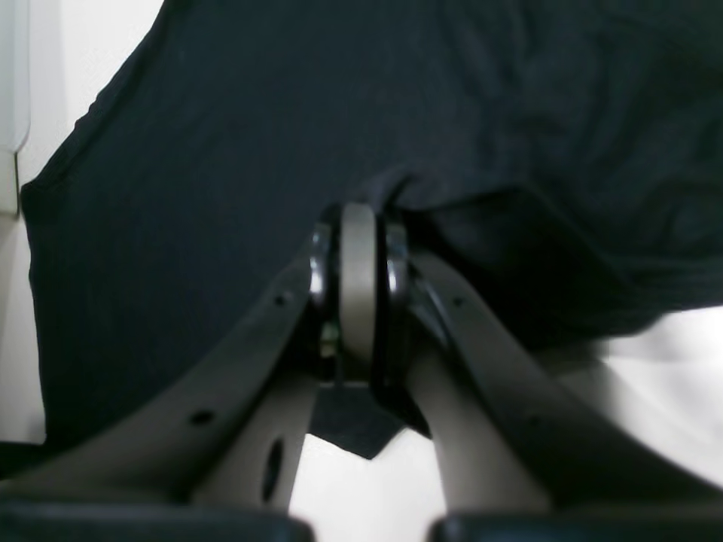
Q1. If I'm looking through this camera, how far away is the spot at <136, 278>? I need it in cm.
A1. 38.5

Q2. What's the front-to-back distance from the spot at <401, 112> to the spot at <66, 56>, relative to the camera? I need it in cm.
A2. 29.3

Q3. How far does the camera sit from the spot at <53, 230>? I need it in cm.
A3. 50.8

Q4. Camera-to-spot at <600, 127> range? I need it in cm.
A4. 16.1

